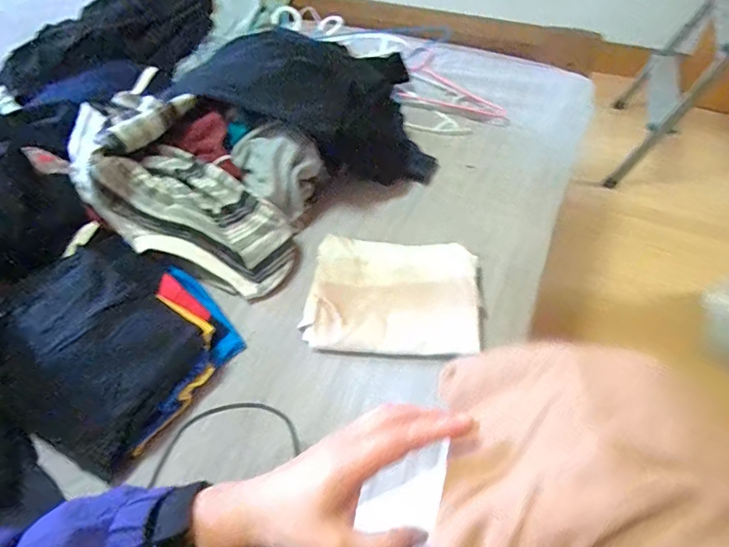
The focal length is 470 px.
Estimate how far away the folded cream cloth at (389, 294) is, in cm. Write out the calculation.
Edge pixels: (306, 297), (481, 308)
Actual span ≈ 26.5 cm
Span in the image = √((481 - 306)² + (308 - 297)²) = 175 px
Distance from the camera = focal length · actual span / span in the image = 470 · 26.5 / 175 = 71.2 cm
